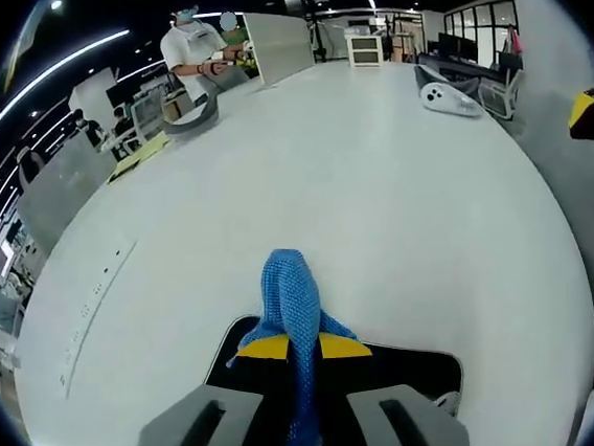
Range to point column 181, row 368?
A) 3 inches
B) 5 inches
B) 5 inches

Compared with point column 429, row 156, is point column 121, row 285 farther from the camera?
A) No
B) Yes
A) No

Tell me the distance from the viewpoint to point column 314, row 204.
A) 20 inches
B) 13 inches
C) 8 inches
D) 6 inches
C) 8 inches

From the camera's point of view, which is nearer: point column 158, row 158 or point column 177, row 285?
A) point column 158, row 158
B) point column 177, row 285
B) point column 177, row 285

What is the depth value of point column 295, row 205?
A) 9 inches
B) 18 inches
A) 9 inches

